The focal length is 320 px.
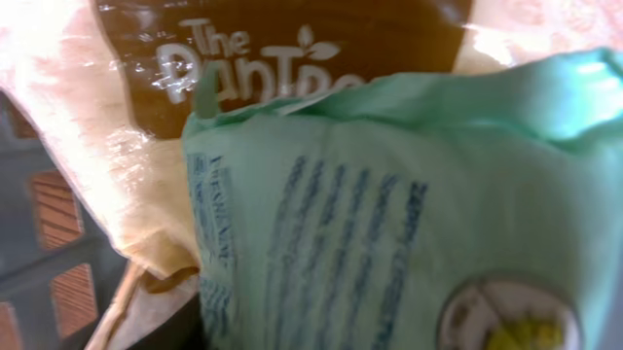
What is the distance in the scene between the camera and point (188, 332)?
59 mm
